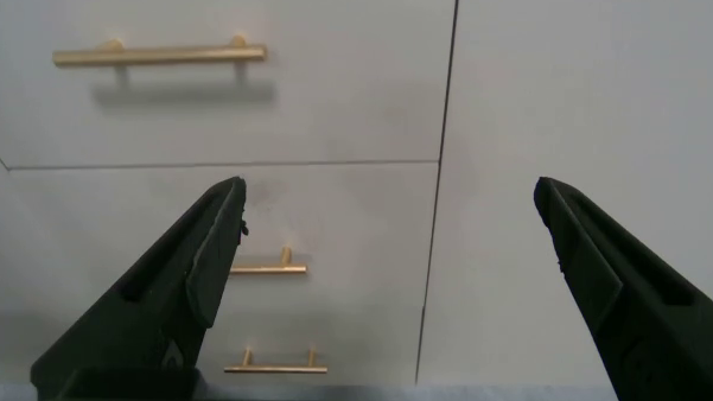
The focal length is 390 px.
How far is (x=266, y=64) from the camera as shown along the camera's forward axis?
293mm

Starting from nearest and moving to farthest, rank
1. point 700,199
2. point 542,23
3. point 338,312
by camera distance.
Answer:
point 542,23, point 700,199, point 338,312

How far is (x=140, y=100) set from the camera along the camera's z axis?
0.310 metres

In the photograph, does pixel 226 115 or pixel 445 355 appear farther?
pixel 445 355

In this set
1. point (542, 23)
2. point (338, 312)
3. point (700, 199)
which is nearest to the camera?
point (542, 23)

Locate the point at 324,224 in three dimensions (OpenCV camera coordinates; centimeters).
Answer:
(-3.3, 2.5, 40.8)

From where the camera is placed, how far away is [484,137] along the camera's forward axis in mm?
342

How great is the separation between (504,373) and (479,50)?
1.872ft

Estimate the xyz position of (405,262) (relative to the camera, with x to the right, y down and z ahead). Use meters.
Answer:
(0.056, 0.072, 0.453)

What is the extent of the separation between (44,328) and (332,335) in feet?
1.320

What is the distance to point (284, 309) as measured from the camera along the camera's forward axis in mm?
513

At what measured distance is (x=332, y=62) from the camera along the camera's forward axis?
0.963ft

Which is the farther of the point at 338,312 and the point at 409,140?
the point at 338,312

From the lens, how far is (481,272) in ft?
1.536

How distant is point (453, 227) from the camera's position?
0.415 meters

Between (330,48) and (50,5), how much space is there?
18.7 cm

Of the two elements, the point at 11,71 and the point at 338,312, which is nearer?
the point at 11,71

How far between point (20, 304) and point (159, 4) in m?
0.470

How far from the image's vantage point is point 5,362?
625 mm

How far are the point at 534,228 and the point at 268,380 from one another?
500 millimetres

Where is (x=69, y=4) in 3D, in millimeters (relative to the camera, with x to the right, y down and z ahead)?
(-191, -131, 261)

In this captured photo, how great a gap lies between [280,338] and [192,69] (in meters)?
0.402

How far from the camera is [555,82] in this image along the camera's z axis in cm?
30.7
